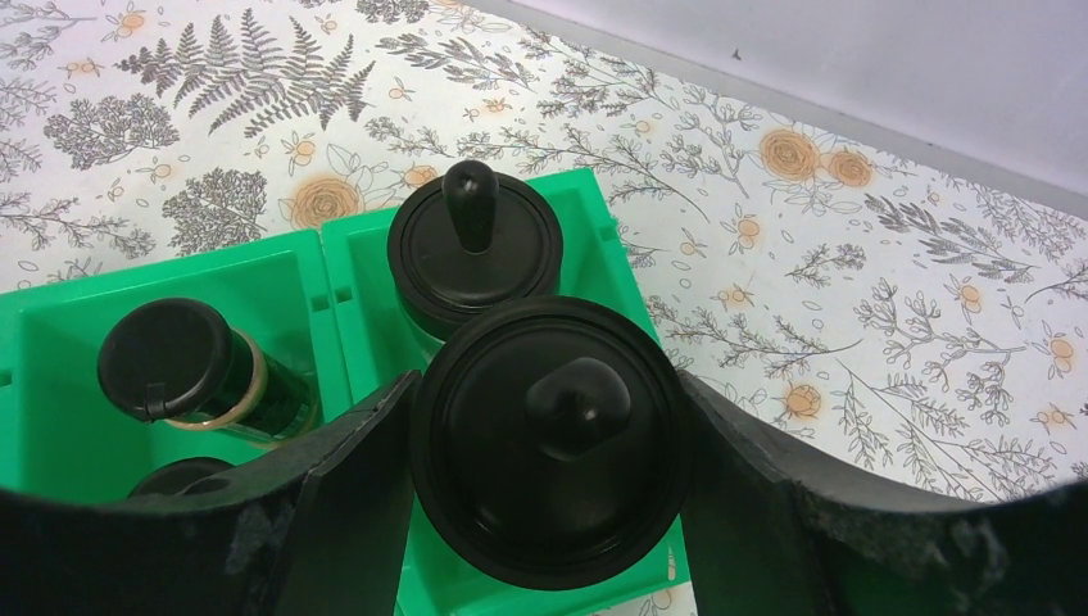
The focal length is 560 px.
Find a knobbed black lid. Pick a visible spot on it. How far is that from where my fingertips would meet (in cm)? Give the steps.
Where the fingertips would meet: at (546, 382), depth ≈ 14.9 cm
Knobbed black lid: at (175, 359), depth ≈ 17.7 cm
Ahead = object depth - fingertip depth = 17.7 - 14.9 = 2.8 cm
Right of the fingertips ≈ -12.0 cm
Down from the fingertips ≈ -0.3 cm
Total distance = √(ahead² + right² + down²) = √(2.8² + (-12.0)² + (-0.3)²) = 12.3 cm
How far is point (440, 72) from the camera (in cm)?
36.1
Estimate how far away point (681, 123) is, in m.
0.361
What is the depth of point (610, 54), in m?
0.378
